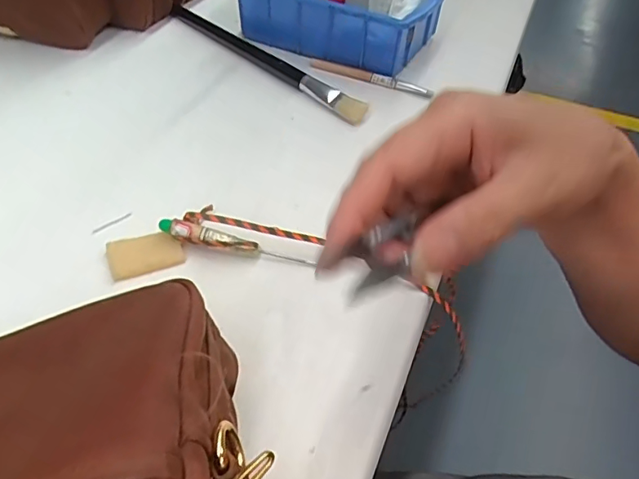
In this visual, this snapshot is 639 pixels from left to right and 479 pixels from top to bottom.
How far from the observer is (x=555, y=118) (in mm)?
209

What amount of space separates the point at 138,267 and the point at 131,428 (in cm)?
20.1

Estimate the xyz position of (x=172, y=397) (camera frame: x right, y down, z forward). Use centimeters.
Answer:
(-4.8, 5.1, 16.9)

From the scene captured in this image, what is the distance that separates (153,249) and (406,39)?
0.313 m

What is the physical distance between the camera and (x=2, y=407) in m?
0.175

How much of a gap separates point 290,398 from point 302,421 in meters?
0.014

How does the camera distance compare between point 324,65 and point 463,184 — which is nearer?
point 463,184

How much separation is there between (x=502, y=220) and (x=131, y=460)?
0.468 ft

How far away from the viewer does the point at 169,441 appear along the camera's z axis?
0.510 feet

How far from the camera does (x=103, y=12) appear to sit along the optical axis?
542 mm

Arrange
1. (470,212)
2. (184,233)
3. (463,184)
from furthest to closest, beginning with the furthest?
(184,233), (463,184), (470,212)

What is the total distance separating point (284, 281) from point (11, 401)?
7.13 inches

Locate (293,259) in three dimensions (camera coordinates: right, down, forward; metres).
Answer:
(-0.018, 0.014, 0.350)

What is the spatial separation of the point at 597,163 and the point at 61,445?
0.215 metres

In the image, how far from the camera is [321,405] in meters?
0.282

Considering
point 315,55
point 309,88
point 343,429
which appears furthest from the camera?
point 315,55

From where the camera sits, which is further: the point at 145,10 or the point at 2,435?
the point at 145,10

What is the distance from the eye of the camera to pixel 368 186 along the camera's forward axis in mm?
190

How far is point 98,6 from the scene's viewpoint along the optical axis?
53.4cm

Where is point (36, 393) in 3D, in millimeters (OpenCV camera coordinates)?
(-95, 52, 175)

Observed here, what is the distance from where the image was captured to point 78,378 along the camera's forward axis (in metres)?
0.174

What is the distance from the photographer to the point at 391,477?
49.3cm

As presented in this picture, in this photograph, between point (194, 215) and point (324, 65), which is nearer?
point (194, 215)
